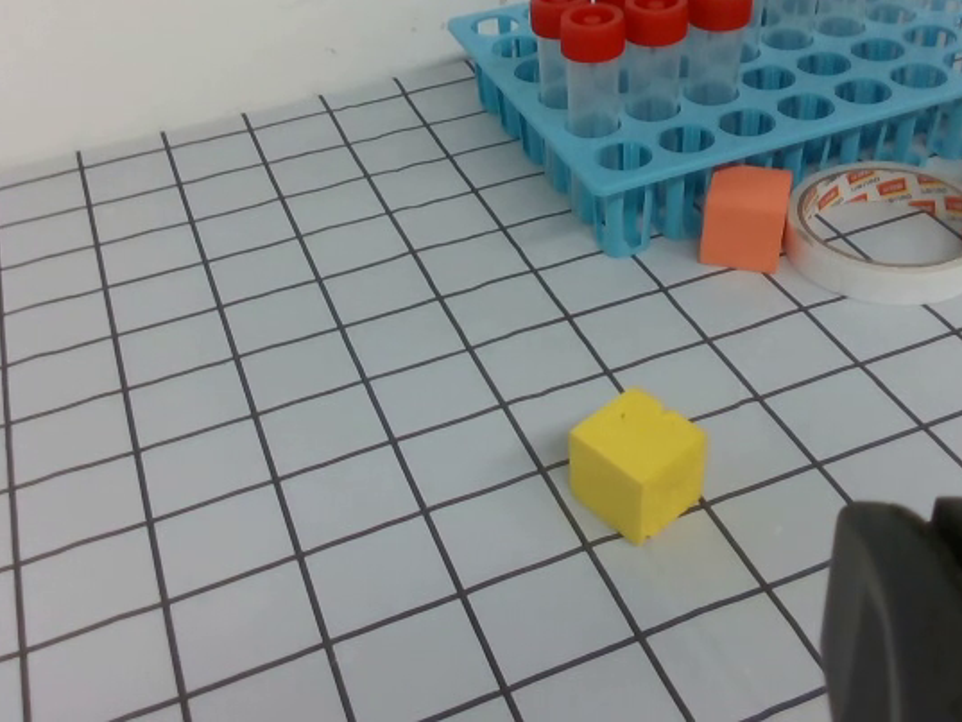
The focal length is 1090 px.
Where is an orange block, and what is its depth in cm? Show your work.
Position in the image: (744, 210)
Endpoints: (737, 268), (752, 167)
Size in the image = sqrt((752 - 737)^2 + (268 - 167)^2) = 102 px
Actual size ≈ 4.8 cm
Distance from the camera = focal length * actual size / size in the image = 1090 * 4.8 / 102 = 51.3 cm
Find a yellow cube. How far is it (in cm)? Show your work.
Position in the image: (636, 454)
Endpoints: (592, 415), (686, 509)
Size in the image = sqrt((686 - 592)^2 + (509 - 415)^2) = 133 px
Actual size ≈ 4.9 cm
Distance from the camera = focal length * actual size / size in the image = 1090 * 4.9 / 133 = 40.2 cm
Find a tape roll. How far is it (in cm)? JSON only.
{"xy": [841, 273], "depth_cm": 49.4}
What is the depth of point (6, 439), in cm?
44.7
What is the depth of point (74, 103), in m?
0.620
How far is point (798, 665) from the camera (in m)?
0.348
